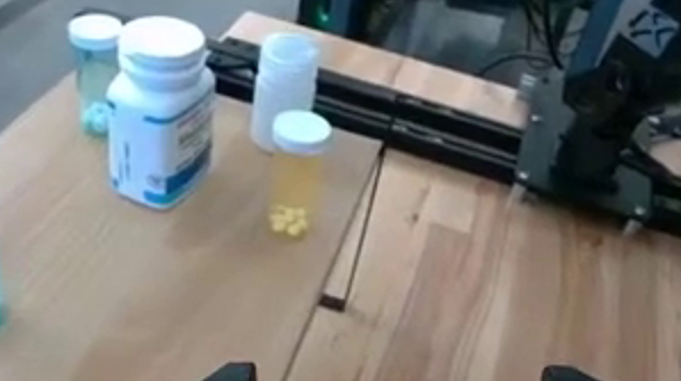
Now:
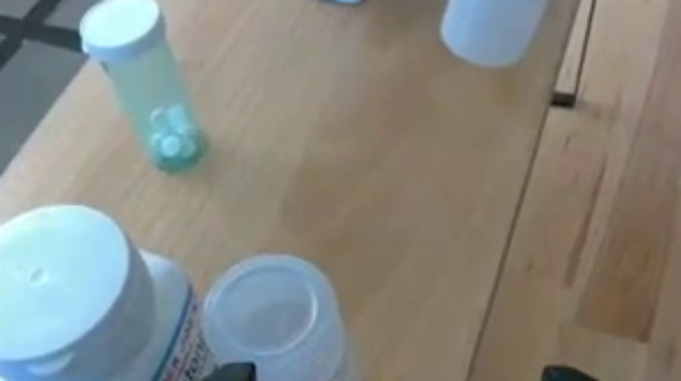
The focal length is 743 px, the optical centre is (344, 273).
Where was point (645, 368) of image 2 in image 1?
out of view
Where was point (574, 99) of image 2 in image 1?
[344, 304]
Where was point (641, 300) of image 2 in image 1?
out of view
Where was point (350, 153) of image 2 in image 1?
[138, 341]
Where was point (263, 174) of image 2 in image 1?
[56, 350]
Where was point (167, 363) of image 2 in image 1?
out of view
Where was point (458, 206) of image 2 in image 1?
out of view
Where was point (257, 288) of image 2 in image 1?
out of view
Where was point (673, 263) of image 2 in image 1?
out of view
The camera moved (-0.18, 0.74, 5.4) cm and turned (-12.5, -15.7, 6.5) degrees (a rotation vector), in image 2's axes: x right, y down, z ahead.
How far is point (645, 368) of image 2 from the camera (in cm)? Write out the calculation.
In image 1: out of view, so can't triangulate
Depth: about 36.9 cm
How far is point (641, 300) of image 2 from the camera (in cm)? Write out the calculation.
In image 1: out of view, so can't triangulate
Depth: about 39.0 cm
